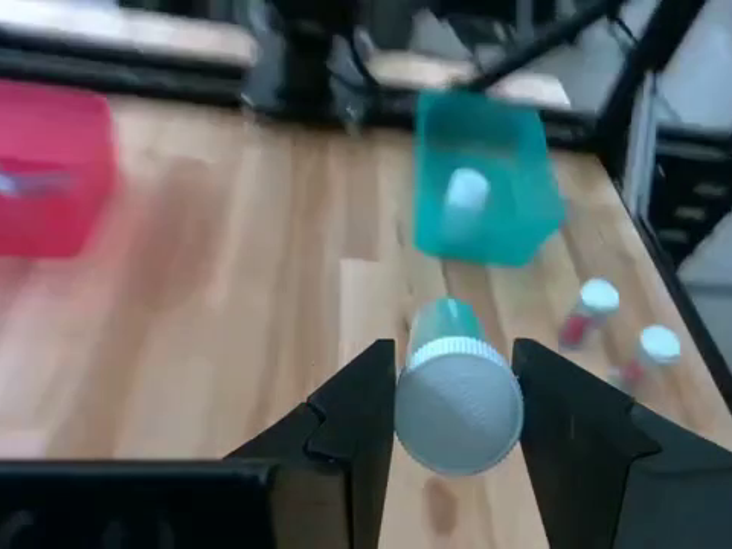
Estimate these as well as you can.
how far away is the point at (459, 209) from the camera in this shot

Depth: 16.2 inches.

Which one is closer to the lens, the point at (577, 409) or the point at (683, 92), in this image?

Should be the point at (577, 409).

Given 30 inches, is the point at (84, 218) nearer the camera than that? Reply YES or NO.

YES.

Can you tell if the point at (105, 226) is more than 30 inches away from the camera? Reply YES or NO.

NO.

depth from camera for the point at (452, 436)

Around 3.6 inches.

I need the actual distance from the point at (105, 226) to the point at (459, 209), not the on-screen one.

It comes to 11.4 inches.

